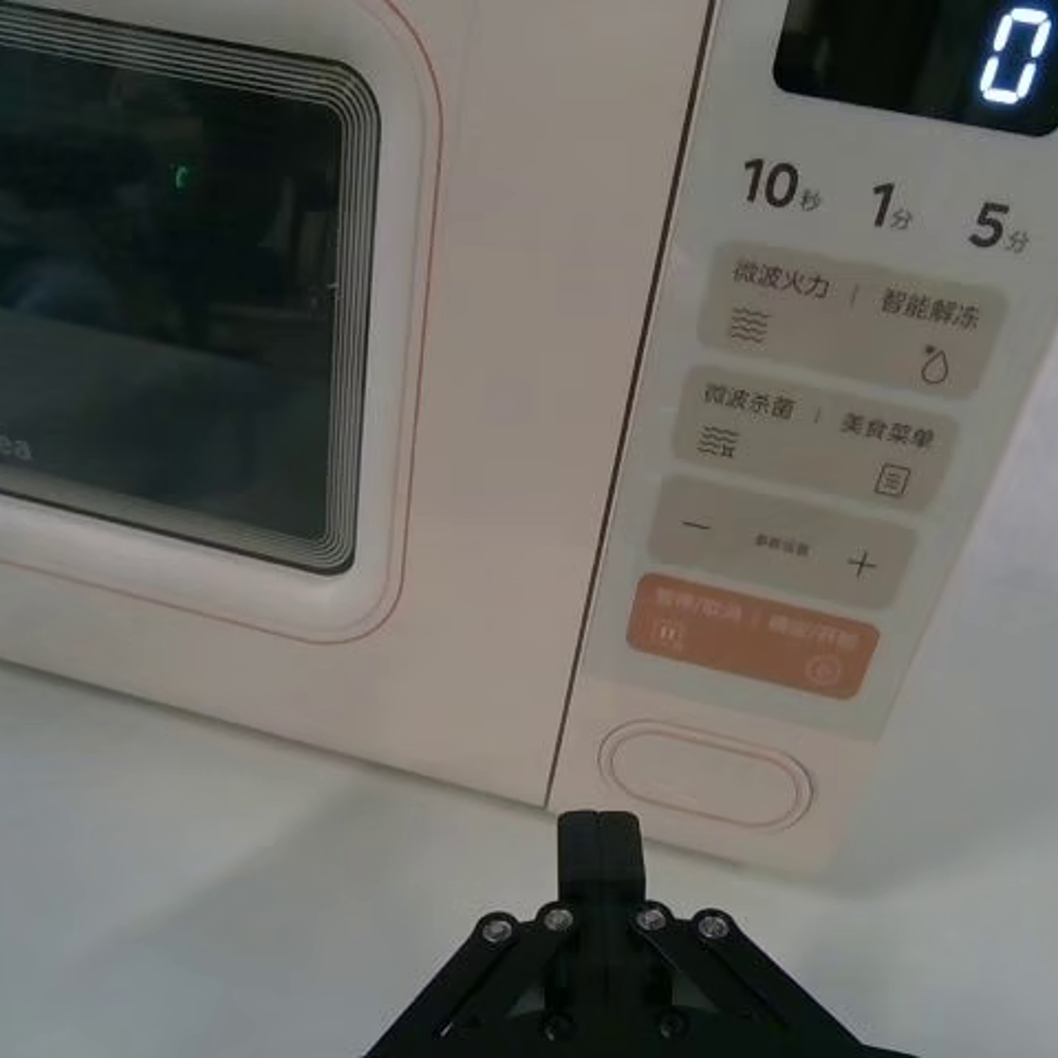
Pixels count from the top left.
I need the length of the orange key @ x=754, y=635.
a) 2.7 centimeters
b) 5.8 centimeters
b
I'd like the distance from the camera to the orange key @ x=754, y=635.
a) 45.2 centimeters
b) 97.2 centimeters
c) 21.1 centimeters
c
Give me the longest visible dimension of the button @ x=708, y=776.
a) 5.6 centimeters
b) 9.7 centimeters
a
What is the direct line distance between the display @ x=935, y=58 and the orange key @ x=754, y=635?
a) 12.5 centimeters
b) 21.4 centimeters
a
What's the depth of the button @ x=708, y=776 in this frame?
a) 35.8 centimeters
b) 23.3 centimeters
b
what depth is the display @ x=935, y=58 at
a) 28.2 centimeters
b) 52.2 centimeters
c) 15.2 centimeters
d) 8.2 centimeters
c
